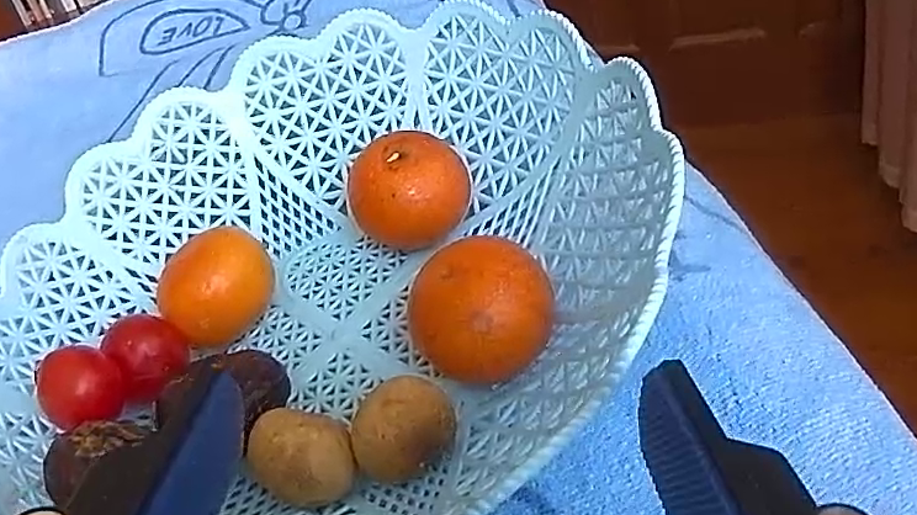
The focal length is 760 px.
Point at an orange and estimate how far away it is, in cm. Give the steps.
Position in the image: (478, 304)
Edge pixels: (428, 360), (533, 256)
Size in pixels = sqrt((533 - 428)**2 + (360 - 256)**2) = 148 px
Physical size ~ 3.8 cm
Distance from the camera = focal length * physical size / size in pixels = 760 * 3.8 / 148 = 19.5 cm
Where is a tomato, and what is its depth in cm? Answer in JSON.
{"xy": [80, 382], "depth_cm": 18.8}
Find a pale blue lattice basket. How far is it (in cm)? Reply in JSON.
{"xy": [573, 165], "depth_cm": 22.2}
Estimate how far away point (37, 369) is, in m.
0.195
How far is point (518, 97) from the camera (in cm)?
24.5
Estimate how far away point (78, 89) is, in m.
0.450
